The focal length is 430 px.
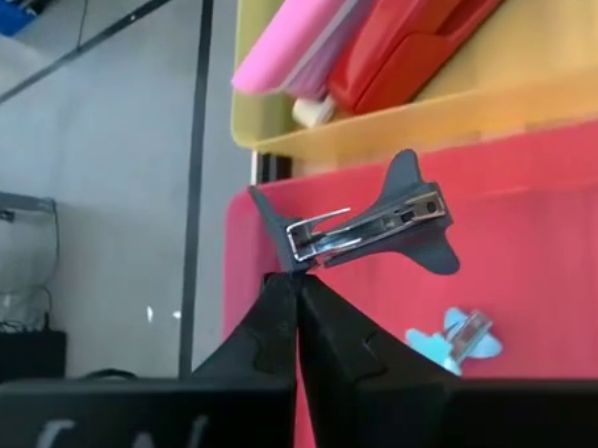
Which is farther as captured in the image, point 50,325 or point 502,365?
point 50,325

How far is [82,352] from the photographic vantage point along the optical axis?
1975 millimetres

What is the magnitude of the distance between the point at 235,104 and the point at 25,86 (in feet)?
10.89

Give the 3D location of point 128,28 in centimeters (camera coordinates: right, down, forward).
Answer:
(-90.6, -103.9, 216.6)

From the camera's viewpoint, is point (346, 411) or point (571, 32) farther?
point (571, 32)

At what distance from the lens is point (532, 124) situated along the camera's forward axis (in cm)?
24.0

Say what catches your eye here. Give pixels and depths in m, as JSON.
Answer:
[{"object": "pale blue staple remover", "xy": [452, 339], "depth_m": 0.225}, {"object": "dark staple remover", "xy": [367, 229], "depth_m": 0.119}]

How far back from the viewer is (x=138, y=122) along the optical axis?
78.30 inches

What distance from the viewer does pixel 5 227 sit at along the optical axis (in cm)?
255.4

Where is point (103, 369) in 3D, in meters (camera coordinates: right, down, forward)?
(-0.895, 0.667, 1.859)

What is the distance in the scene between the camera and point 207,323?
5.052 feet

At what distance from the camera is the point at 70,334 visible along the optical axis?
2.05 metres

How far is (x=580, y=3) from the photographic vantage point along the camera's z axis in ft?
0.77

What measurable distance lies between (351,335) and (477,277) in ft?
0.64

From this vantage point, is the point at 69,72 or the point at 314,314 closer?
the point at 314,314

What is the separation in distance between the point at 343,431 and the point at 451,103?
17.7 cm

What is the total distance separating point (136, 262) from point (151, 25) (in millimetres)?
1180

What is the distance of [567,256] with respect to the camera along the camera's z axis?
0.22 metres
